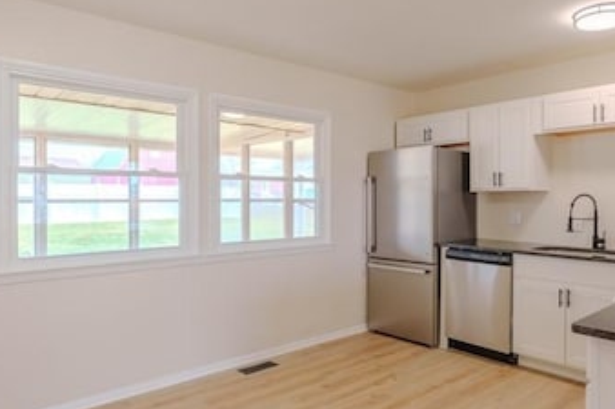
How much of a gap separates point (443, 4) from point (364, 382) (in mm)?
2610

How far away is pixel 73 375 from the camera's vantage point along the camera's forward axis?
130 inches

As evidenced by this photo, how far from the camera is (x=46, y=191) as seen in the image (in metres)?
3.28

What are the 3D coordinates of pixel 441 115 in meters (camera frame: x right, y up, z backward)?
(1.33, 0.88, -4.54)

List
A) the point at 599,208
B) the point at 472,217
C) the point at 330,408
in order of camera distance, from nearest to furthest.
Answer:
the point at 330,408, the point at 599,208, the point at 472,217

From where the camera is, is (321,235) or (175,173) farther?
(321,235)

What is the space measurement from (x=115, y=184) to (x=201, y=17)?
127cm

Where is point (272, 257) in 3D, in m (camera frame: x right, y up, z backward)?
(-0.26, -0.44, -4.18)

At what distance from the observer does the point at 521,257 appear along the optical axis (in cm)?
358

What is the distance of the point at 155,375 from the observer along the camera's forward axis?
11.8 feet

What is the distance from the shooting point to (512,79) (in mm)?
4263

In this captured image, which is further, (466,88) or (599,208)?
(466,88)

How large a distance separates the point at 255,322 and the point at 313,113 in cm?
188

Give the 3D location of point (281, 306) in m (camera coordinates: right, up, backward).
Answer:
(-0.18, -0.86, -4.22)

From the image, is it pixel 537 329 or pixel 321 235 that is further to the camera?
pixel 321 235

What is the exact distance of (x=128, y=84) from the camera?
3.48 m

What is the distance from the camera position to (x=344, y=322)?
4.65 meters

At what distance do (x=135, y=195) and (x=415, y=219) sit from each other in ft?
7.52

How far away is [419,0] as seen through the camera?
2.78m

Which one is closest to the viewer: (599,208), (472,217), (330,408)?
(330,408)

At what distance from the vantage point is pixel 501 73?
4322 mm

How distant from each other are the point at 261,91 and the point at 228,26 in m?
0.75

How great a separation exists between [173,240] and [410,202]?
202 centimetres
